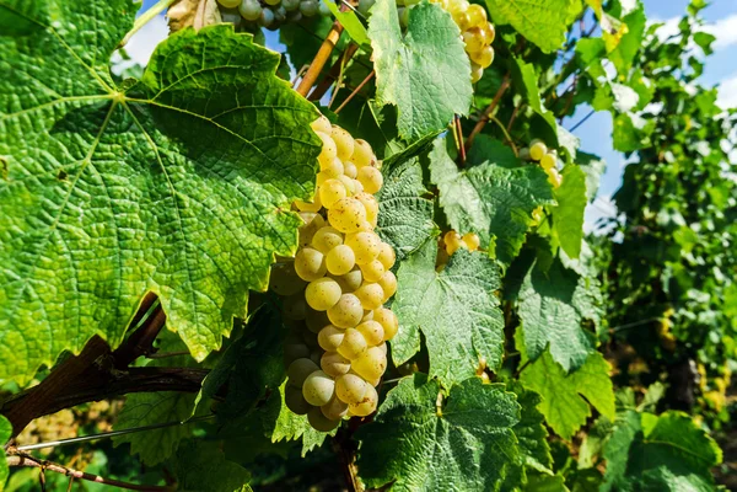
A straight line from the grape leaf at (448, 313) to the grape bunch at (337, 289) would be 11.8 cm long.
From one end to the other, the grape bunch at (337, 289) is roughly 14.4 cm.
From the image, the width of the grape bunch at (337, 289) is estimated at 6.1 cm.
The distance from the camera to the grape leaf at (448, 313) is 50.3 cm.
